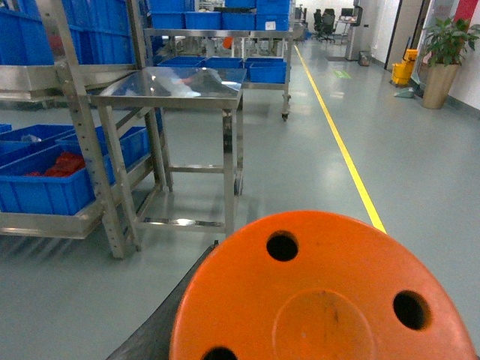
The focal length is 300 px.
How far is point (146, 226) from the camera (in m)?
1.451
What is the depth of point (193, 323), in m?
0.068
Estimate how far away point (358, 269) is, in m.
0.075
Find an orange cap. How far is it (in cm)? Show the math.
Pixel: (322, 293)
Edges: (189, 285), (440, 285)
Size in pixels = 440 − 189 = 251 px
Real size ≈ 6.1 cm
Depth = focal length × real size ÷ size in pixels = 300 × 6.1 ÷ 251 = 7.3 cm
